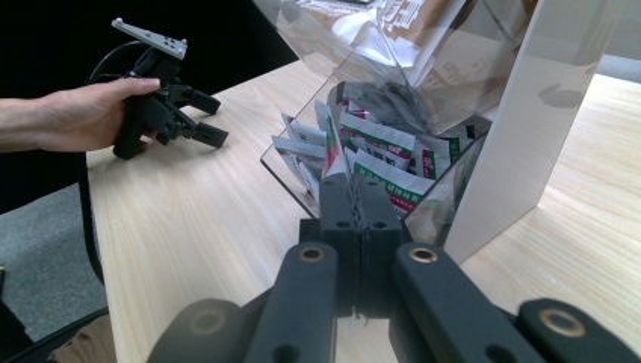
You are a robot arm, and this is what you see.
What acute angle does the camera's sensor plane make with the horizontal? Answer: 48 degrees
